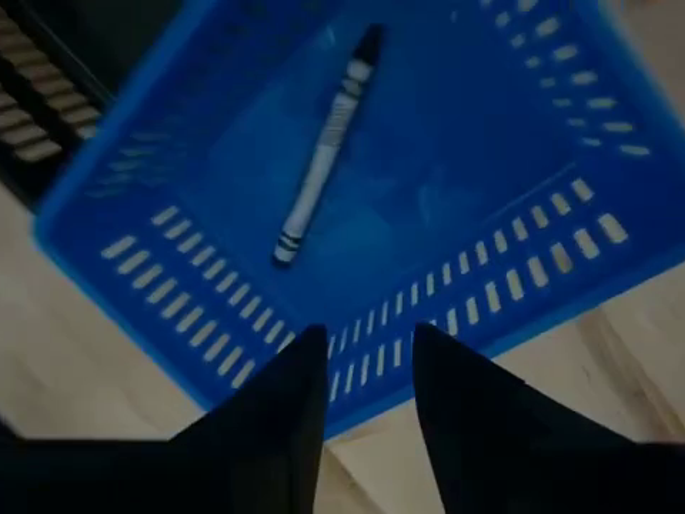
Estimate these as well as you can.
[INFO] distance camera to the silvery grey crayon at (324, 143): 0.160m
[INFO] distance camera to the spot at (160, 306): 0.157m
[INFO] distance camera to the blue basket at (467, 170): 0.158m
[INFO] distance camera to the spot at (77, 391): 0.267m
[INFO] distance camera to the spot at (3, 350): 0.271m
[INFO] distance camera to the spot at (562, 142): 0.147m
